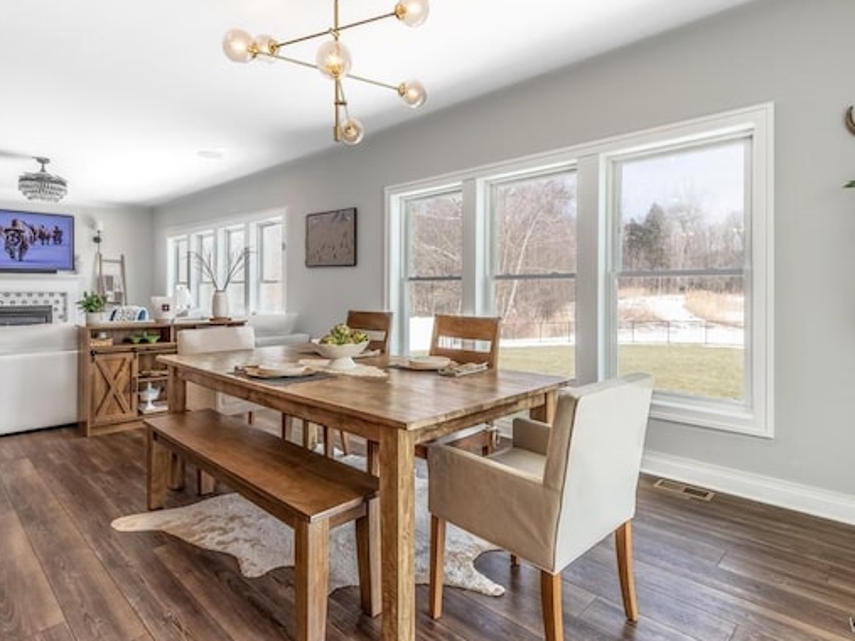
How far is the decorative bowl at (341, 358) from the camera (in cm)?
259.2
